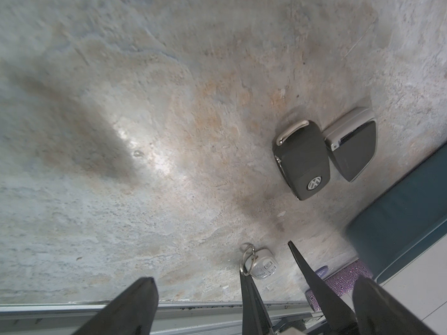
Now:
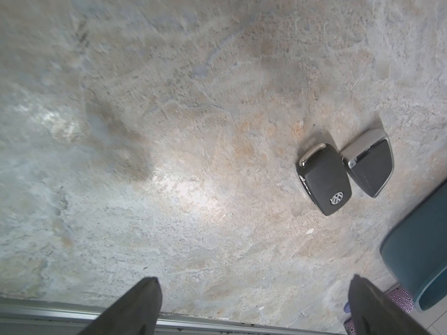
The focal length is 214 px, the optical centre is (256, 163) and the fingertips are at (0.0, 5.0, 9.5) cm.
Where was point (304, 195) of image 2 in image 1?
[279, 177]
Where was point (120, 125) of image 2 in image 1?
[2, 65]
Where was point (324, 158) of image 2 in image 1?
[305, 138]
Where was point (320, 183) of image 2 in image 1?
[298, 167]
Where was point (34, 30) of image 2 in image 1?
out of view
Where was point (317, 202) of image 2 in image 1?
[293, 186]
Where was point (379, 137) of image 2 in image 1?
[368, 118]
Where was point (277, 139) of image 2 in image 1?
[251, 110]
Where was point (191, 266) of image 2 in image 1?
[142, 254]
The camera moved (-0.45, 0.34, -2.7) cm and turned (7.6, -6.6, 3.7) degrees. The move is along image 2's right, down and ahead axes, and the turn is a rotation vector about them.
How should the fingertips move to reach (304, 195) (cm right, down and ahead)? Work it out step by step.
Match in image 1: (279, 177)
Lens distortion: small
Without the rotation = (279, 177) rotated by (-7.6, 6.6, -3.7) degrees = (307, 204)
Parallax in y = 204 - 195 = 9 px, too small to triangulate
Estimated depth ≈ 18.3 cm
Right of the camera = (x - centre x) · depth / focal length = (304 - 256) · 18.3 / 214 = 4.1 cm
Down from the camera = (y - centre y) · depth / focal length = (195 - 163) · 18.3 / 214 = 2.7 cm
From the fingertips = (right, down, depth) - fingertips = (4.1, 2.7, 18.3) - (0.0, 5.0, 9.5) = (4.1, -2.3, 8.8) cm
Between the fingers? no
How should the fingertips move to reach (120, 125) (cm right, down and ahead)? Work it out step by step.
Match in image 1: (2, 65)
Lens distortion: small
Without the rotation = (2, 65) rotated by (-7.6, 6.6, -3.7) degrees = (59, 119)
Parallax in x = 59 - 120 = -61 px
Pixels from centre = 59 - 256 = -197 px
Depth = (focal length · move right - pixels from centre · move ahead) / parallax = (214 · (-0.45) - (-197) · (-2.7)) / (-61) = (-96.3 - 531.9) / (-61) = -628.2 / (-61) = 10.3 cm
Right of the camera = (x - centre x) · depth / focal length = (120 - 256) · 10.3 / 214 = -6.5 cm
Down from the camera = (y - centre y) · depth / focal length = (125 - 163) · 10.3 / 214 = -1.8 cm
From the fingertips = (right, down, depth) - fingertips = (-6.5, -1.8, 10.3) - (0.0, 5.0, 9.5) = (-6.5, -6.8, 0.8) cm
Between the fingers? no
